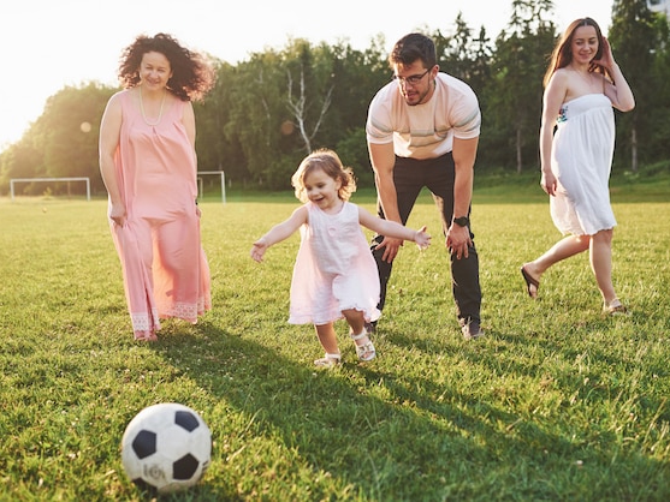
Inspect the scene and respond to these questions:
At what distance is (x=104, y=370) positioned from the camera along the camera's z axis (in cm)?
401

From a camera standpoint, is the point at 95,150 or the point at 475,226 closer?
the point at 475,226

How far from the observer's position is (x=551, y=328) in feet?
15.6

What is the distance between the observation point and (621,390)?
3366 mm

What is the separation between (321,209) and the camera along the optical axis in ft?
13.1

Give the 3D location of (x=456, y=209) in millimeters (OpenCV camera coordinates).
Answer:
(875, -299, 4471)

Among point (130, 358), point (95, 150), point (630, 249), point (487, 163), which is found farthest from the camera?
point (95, 150)

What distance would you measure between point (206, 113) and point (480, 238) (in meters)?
42.9

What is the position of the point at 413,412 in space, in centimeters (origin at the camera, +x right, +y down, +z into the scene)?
(40, 83, 319)

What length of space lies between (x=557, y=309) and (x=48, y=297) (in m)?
5.03

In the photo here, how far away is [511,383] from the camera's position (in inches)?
140

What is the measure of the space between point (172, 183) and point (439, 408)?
9.35 ft

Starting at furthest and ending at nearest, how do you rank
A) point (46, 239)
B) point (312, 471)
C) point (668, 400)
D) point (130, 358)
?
point (46, 239), point (130, 358), point (668, 400), point (312, 471)

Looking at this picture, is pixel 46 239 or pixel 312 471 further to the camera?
pixel 46 239

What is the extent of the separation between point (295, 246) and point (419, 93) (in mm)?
6076

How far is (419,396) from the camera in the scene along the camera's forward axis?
341cm

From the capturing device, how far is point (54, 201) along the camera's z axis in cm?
4106

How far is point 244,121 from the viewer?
45019mm

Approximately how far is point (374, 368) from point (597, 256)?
2.42m

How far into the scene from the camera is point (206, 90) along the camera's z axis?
5.18 meters

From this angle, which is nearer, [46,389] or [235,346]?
[46,389]

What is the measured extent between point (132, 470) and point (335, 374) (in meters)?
1.59

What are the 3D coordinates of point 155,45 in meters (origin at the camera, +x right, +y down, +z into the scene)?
(-1.40, -1.62, 4.84)
